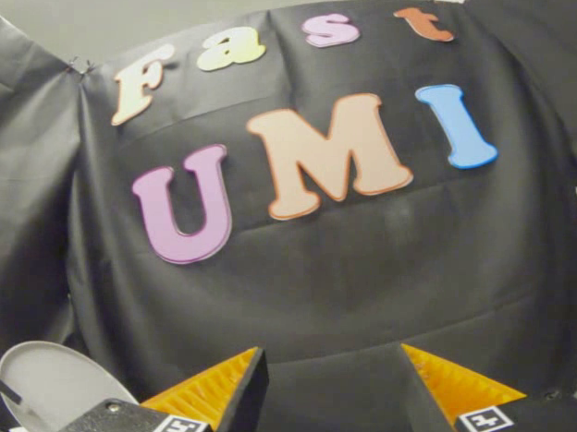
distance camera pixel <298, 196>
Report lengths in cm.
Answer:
66cm.
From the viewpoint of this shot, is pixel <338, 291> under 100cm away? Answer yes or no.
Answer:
Yes.
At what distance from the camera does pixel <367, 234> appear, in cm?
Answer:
62cm.
